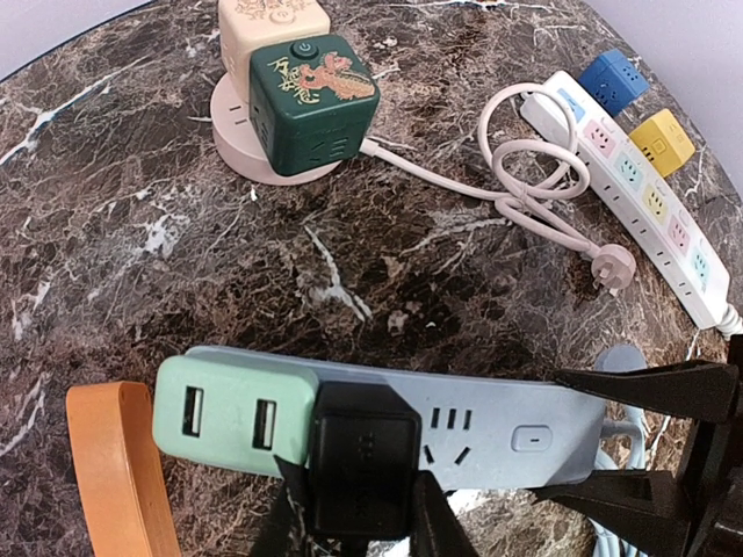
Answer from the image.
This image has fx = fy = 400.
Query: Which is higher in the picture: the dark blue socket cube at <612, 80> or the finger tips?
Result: The dark blue socket cube at <612, 80> is higher in the picture.
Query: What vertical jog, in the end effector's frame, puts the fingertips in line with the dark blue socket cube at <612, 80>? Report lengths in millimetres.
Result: You'd move 146 millimetres up.
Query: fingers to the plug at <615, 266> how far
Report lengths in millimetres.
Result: The plug at <615, 266> is 271 millimetres away.
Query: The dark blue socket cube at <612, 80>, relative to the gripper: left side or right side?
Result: Right, that's it.
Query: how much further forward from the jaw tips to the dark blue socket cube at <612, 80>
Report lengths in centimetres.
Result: Still 31.5 centimetres.
